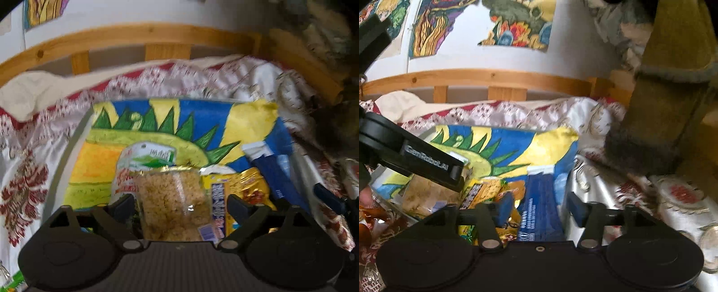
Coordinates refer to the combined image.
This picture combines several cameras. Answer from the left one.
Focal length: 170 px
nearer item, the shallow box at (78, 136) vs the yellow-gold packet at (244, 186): The yellow-gold packet
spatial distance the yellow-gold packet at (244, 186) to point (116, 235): 17.6cm
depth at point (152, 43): 33.7cm
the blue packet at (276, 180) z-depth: 20.1cm
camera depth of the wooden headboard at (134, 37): 31.2cm
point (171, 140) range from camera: 27.0cm
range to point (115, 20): 30.0cm
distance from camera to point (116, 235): 6.4cm
